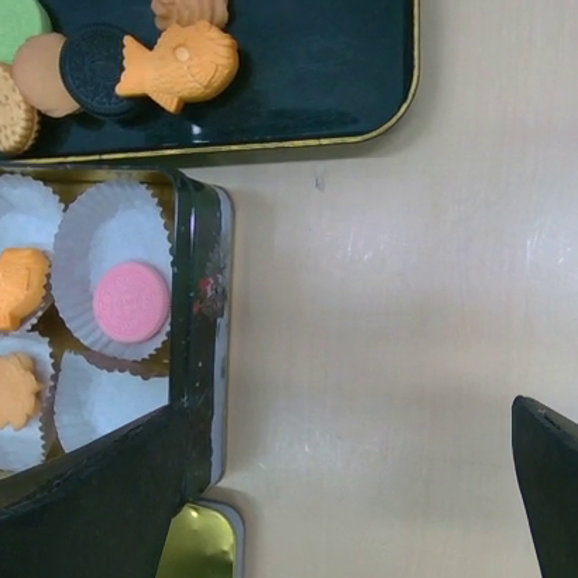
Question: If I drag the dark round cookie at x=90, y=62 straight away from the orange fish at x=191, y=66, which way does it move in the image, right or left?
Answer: left

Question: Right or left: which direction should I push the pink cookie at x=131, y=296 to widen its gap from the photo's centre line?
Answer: left

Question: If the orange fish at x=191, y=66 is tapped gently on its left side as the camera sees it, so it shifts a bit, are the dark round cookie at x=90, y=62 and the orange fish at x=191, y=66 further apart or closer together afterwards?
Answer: further apart

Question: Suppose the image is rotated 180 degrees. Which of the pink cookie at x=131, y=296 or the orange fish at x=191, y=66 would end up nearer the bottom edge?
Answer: the orange fish

